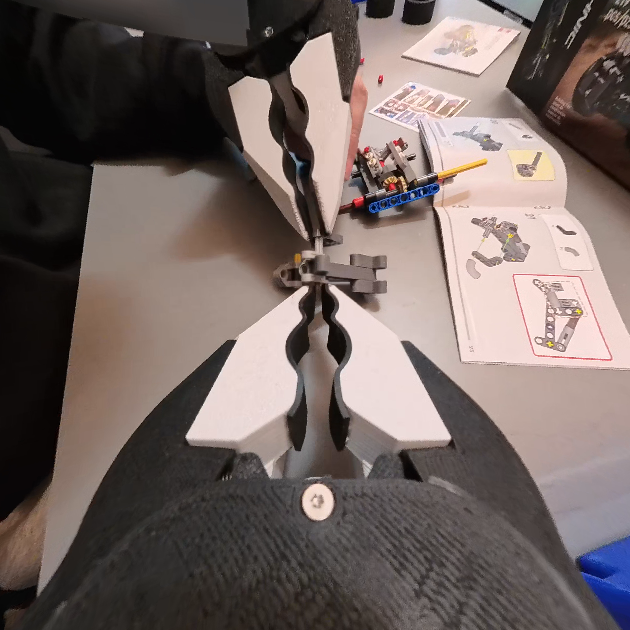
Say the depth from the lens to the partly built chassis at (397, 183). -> 8.9 in
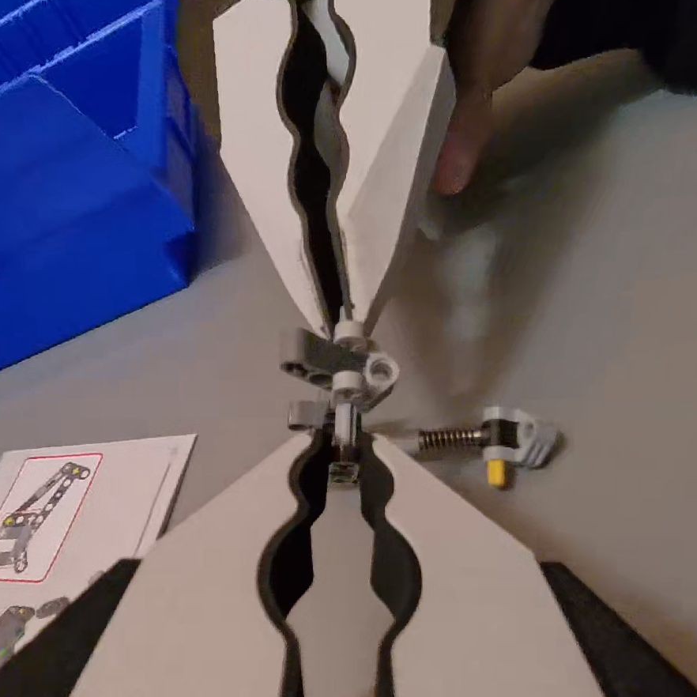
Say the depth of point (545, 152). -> 11.4 in
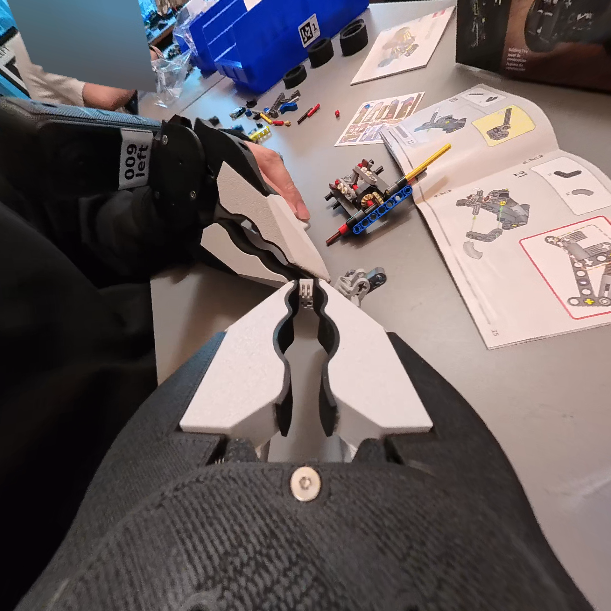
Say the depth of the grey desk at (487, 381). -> 5.6 in
